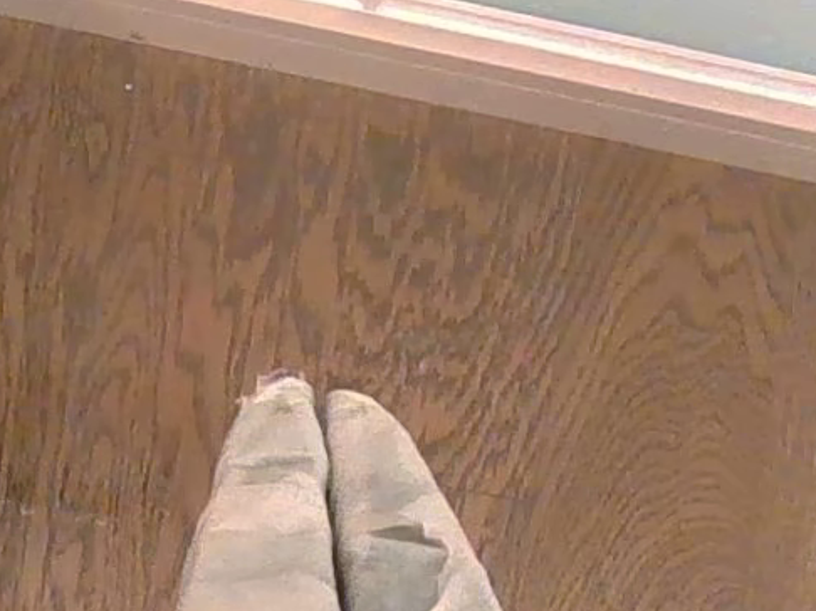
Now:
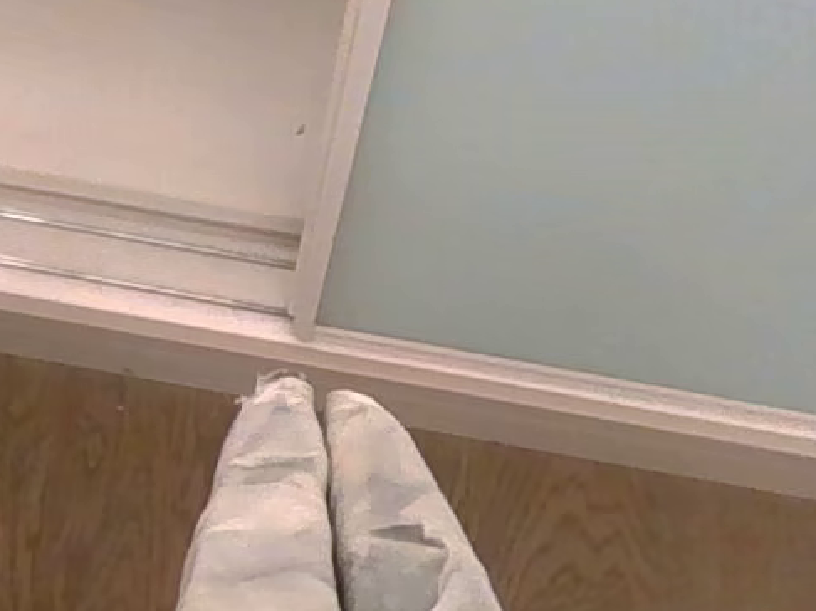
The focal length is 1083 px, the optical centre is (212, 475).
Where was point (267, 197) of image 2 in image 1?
out of view
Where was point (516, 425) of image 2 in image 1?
[635, 120]
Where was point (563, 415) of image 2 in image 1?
[699, 110]
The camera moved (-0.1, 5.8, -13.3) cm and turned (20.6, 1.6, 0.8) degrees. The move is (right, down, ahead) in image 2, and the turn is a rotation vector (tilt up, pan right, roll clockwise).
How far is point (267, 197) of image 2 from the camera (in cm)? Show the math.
Match in image 1: out of view, so can't triangulate
Depth: about 77.1 cm
